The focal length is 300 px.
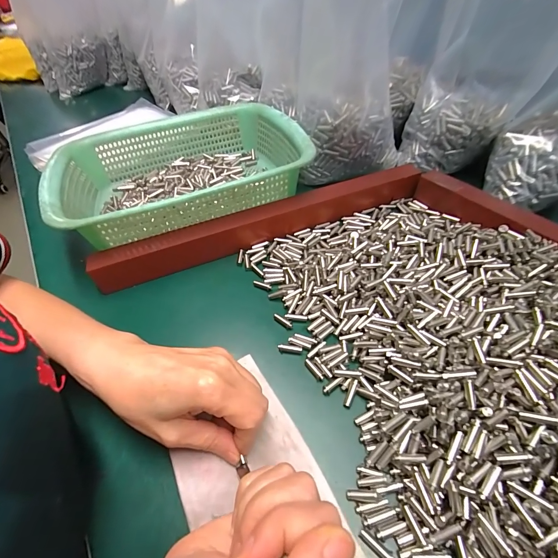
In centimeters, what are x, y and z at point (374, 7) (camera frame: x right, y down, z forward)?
(11.8, -33.6, 37.3)

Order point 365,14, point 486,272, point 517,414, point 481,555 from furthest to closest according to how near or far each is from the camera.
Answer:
point 365,14 > point 486,272 > point 517,414 > point 481,555

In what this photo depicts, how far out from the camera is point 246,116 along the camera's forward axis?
456 millimetres

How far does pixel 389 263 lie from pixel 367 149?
0.18 m

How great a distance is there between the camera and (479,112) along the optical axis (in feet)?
1.21

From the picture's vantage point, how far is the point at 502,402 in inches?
7.83

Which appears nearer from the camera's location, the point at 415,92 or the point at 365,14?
the point at 365,14

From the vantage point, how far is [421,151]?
1.342 ft

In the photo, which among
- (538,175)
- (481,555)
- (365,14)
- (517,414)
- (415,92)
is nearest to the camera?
(481,555)

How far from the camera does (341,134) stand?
14.44 inches

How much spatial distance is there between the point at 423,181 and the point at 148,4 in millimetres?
613

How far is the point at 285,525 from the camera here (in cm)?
11.7

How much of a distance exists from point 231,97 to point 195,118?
0.08 m

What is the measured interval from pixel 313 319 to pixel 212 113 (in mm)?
350

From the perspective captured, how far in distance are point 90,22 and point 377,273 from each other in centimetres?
86.7

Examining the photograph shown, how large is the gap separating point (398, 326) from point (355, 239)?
104 millimetres

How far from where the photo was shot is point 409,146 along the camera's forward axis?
0.43m

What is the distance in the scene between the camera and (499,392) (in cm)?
20.1

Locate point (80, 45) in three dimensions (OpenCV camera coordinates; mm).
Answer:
(-447, -524, 678)

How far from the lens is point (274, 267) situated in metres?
0.33

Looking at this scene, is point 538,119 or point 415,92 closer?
point 538,119

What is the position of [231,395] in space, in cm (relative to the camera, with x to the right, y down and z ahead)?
(-3.0, 7.2, 18.7)

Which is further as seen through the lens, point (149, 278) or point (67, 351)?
point (149, 278)
